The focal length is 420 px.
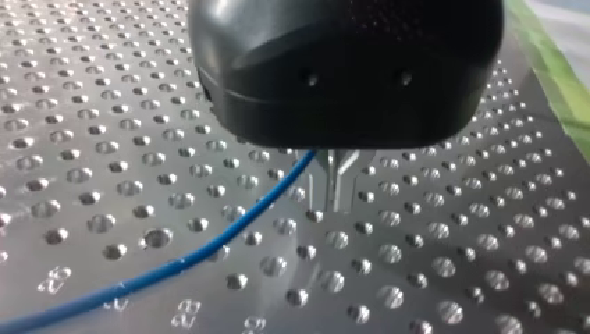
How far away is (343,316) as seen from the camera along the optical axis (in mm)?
131

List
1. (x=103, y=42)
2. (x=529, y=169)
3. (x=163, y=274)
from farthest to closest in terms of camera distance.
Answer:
(x=103, y=42), (x=529, y=169), (x=163, y=274)

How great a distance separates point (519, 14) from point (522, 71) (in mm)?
212

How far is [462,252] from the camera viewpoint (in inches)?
6.44

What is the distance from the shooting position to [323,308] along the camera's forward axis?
0.435ft

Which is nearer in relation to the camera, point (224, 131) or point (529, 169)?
point (224, 131)

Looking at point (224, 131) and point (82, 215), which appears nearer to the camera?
point (82, 215)

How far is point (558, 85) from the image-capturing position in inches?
13.02

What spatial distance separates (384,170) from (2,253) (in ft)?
0.492

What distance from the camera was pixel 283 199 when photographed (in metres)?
0.169

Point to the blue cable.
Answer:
(208, 247)

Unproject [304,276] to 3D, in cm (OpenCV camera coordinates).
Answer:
(0.1, 3.2, 14.1)

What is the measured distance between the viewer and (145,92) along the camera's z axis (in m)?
0.218

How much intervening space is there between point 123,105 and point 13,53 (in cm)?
7.6

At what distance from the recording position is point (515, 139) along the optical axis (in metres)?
0.245

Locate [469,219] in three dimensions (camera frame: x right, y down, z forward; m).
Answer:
(0.072, 0.017, 0.180)

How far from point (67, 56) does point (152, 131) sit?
86 millimetres

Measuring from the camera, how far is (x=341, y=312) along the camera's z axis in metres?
0.132
